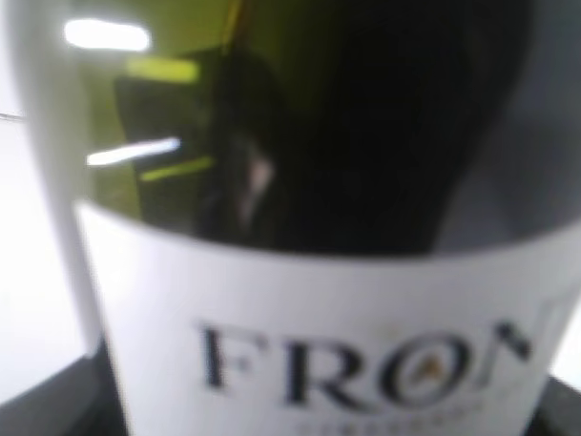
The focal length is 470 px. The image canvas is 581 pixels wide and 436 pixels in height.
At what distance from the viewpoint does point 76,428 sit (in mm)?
65

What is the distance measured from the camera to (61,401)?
0.239 feet

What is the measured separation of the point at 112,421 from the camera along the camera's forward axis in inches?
2.97

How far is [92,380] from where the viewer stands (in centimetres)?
7.9

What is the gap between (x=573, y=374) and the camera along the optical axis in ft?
0.525
